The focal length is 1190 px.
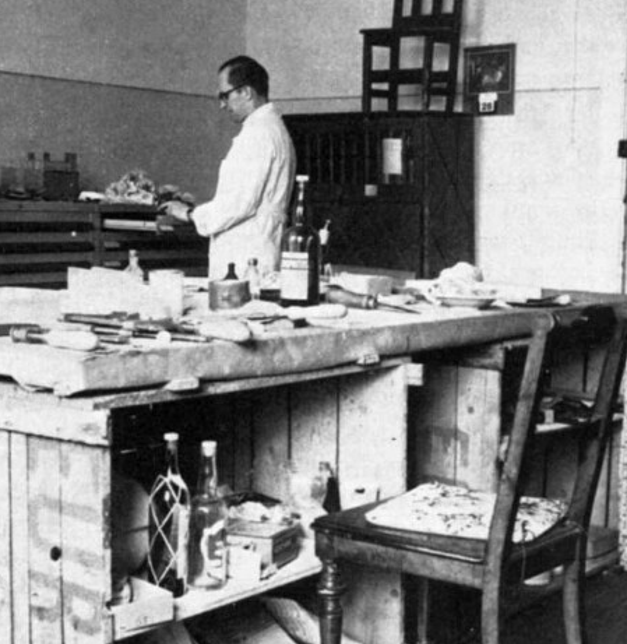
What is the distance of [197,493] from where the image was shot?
9.14ft

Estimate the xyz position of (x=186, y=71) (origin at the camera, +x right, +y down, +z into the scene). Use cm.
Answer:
(-79, -155, 736)

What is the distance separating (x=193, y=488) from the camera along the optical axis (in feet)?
10.6

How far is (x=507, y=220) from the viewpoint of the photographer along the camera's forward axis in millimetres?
6732

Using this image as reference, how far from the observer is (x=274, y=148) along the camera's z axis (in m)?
4.62

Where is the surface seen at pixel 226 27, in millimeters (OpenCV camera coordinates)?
(-557, -1896, 7639)

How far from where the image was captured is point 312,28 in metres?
7.46

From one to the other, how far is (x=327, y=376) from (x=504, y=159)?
4123 millimetres

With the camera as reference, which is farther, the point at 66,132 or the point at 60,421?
the point at 66,132

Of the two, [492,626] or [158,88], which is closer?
[492,626]

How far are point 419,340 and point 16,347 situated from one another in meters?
1.08

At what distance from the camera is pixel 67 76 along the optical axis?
6.61m

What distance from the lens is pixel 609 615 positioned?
361 centimetres

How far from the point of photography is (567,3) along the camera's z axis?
6.40 m

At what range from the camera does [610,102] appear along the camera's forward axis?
20.5 ft

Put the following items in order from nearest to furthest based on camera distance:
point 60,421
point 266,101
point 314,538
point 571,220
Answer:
point 60,421, point 314,538, point 266,101, point 571,220

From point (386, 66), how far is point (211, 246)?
279 cm

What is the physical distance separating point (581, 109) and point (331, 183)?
4.62ft

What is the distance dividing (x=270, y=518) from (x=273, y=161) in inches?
79.7

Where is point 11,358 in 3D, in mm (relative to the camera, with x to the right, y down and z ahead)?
(-581, 70, 2299)

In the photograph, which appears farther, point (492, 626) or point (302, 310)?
point (302, 310)

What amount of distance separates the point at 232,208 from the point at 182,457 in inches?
63.3

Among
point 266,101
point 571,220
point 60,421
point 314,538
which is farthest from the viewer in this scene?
point 571,220
